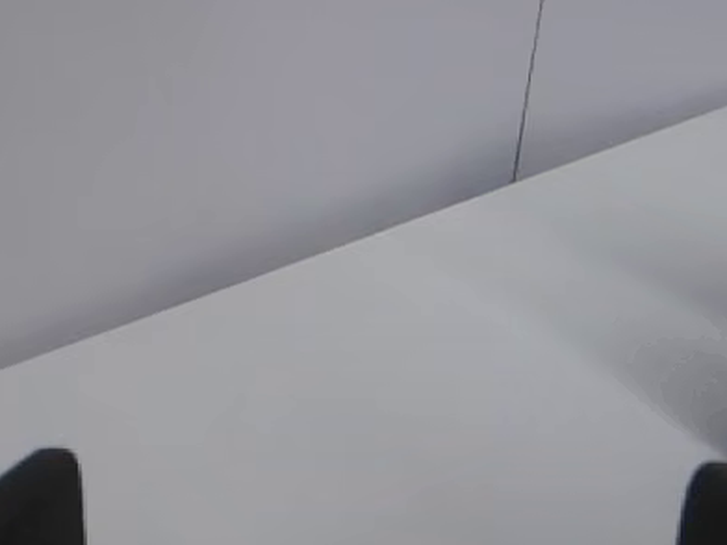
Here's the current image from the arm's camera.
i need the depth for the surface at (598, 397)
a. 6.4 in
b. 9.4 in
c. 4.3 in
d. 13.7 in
d
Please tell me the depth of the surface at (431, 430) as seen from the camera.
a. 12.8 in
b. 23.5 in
a
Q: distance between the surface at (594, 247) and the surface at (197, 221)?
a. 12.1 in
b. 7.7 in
b
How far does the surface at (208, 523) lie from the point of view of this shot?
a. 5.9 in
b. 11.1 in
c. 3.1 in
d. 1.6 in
b
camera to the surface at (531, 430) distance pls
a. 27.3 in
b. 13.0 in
b
